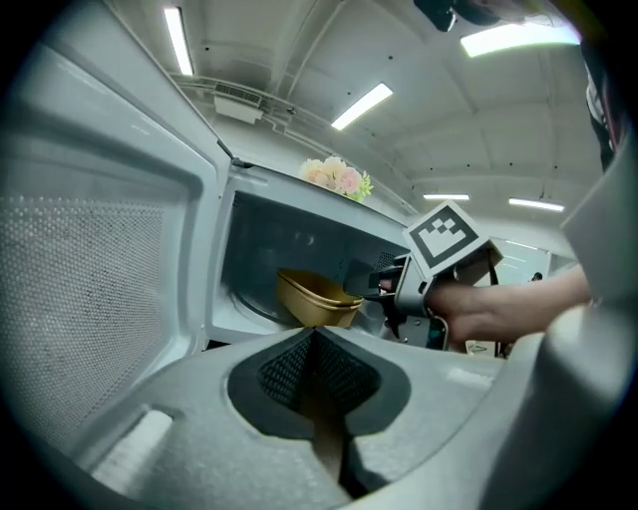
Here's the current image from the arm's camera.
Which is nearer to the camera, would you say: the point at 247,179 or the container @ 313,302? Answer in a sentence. In the depth comparison of the point at 247,179 and the container @ 313,302, the closer one is the point at 247,179.
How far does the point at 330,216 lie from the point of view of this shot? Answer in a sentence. Measured from the camera, the point at 330,216 is 187 mm away.
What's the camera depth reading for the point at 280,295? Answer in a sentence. In this image, the depth of the point at 280,295 is roughly 271 mm.
